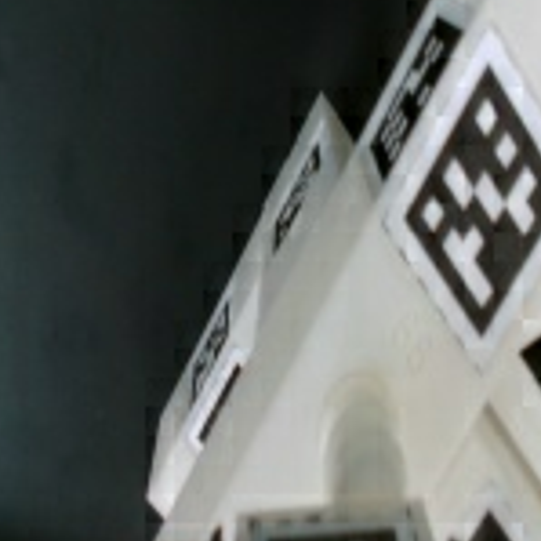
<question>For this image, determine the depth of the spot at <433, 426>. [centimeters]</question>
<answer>10.7 centimeters.</answer>
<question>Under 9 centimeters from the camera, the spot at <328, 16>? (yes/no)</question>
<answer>No.</answer>
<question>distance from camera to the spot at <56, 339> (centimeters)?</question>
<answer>21.5 centimeters.</answer>
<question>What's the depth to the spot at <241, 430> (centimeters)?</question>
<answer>11.7 centimeters.</answer>
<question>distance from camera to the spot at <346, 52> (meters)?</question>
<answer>0.195 meters.</answer>
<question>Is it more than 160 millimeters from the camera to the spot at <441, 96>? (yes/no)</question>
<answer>No.</answer>
